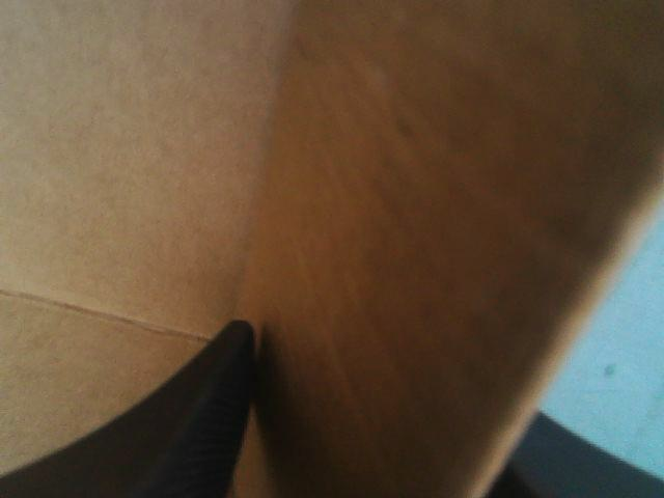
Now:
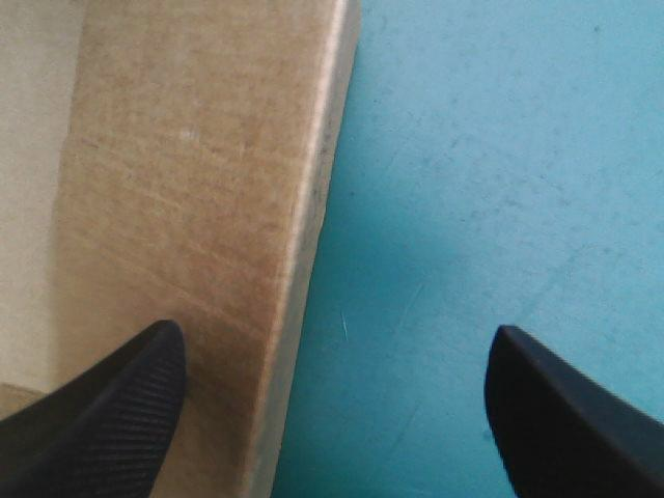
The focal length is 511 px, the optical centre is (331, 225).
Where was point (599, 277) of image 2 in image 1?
out of view
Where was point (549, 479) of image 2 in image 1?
on the gripper
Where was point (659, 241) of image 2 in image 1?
out of view
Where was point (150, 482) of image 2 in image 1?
on the gripper
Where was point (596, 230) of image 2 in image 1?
out of view
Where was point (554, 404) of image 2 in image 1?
on the gripper
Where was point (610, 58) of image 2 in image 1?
out of view
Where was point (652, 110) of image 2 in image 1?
out of view
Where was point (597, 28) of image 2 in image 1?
out of view
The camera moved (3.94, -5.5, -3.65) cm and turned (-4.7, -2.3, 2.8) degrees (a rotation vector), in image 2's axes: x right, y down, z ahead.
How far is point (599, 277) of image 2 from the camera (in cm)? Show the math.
Same point in image 1: out of view, so can't triangulate
Estimated depth ≈ 20.8 cm
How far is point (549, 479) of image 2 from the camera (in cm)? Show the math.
Same point in image 1: it moves with the camera, so can't triangulate
Estimated depth ≈ 9.2 cm
